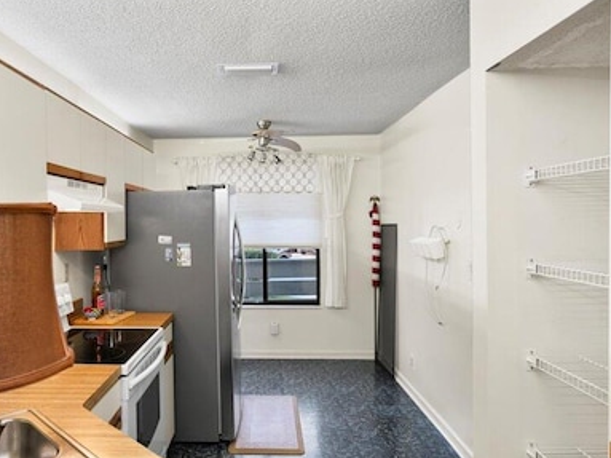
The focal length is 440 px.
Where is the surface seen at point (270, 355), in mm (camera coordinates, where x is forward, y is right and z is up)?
(4944, -430, -1447)

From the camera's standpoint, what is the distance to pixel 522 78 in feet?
5.94

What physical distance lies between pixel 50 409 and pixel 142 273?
68.8 inches

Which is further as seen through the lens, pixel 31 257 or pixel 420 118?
pixel 420 118

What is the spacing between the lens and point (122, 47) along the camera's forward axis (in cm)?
234

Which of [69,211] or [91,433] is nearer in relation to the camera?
[91,433]

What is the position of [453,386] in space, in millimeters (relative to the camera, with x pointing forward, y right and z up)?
(3199, 1009, -1111)

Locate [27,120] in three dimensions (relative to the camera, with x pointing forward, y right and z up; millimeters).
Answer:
(1757, -1208, 472)

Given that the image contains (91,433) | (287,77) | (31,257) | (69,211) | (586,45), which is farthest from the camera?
(287,77)

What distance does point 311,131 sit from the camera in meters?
4.74

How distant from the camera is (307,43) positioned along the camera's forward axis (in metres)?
2.45

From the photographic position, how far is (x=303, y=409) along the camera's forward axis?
11.8 ft

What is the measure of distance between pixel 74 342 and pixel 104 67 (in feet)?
5.55

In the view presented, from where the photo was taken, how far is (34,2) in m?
1.81

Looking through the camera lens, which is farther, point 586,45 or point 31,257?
point 586,45

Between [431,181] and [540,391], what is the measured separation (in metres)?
2.06

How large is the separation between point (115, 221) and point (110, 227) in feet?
0.41

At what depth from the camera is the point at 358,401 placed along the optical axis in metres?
3.84

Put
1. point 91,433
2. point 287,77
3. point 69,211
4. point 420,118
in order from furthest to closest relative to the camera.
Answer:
1. point 420,118
2. point 287,77
3. point 69,211
4. point 91,433

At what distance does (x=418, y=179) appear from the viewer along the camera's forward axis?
3.86 meters

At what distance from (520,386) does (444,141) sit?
204 cm

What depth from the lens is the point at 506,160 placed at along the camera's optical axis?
1.78 metres

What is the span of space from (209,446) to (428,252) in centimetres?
213
